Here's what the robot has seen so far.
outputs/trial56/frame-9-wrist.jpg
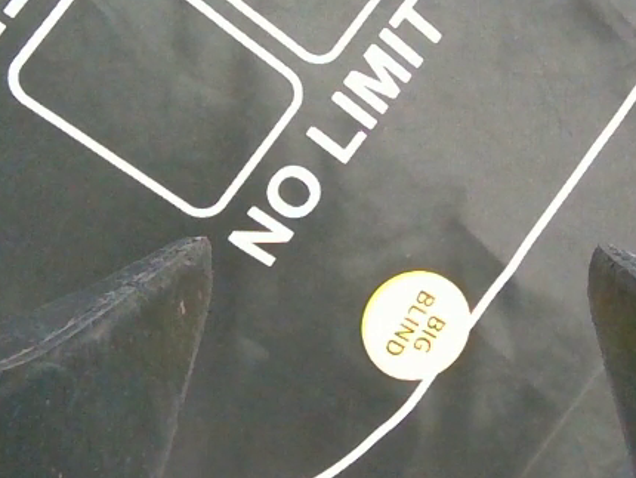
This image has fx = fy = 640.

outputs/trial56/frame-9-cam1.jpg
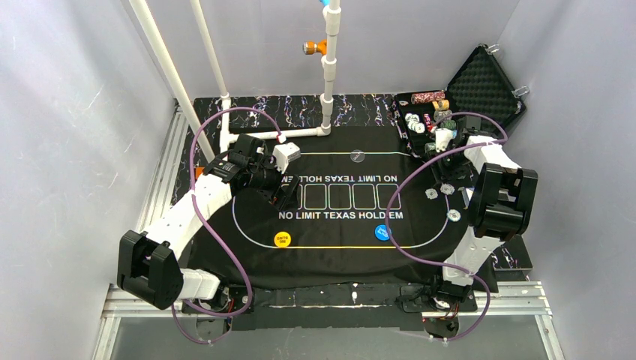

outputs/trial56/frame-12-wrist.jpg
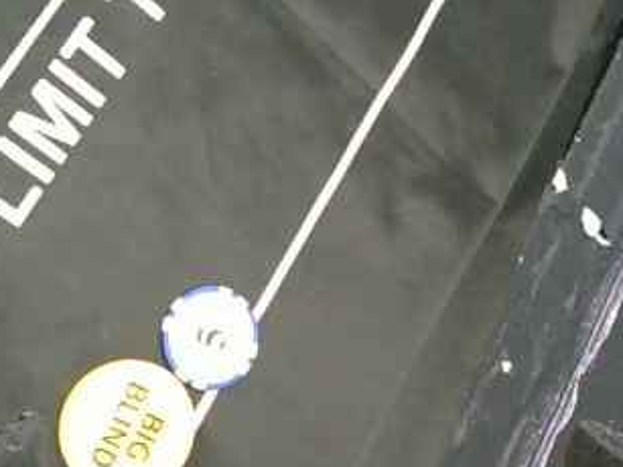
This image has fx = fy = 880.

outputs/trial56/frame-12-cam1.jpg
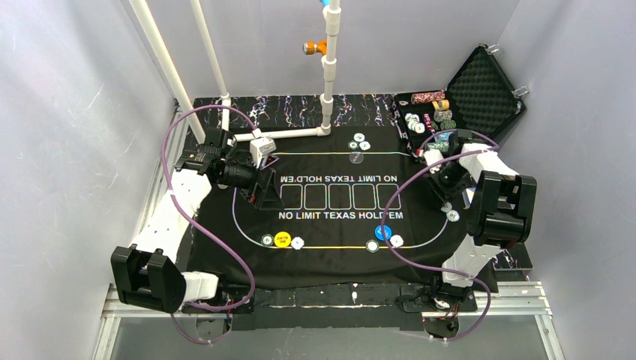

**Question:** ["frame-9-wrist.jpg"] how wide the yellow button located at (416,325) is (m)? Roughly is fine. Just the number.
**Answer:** 0.05

